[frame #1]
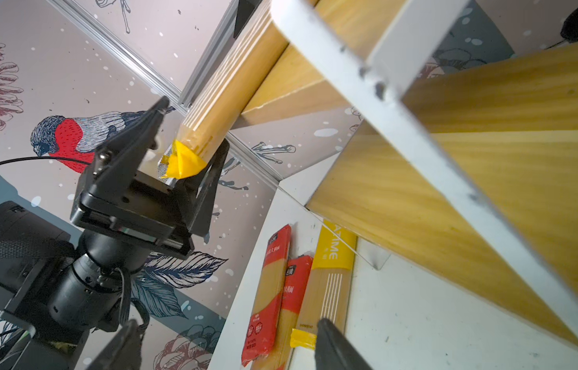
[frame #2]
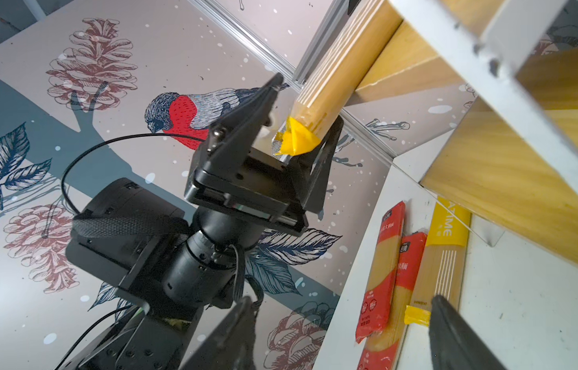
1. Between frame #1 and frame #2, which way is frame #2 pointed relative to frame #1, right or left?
left
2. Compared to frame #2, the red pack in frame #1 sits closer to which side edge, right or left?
left
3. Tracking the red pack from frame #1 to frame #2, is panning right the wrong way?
no
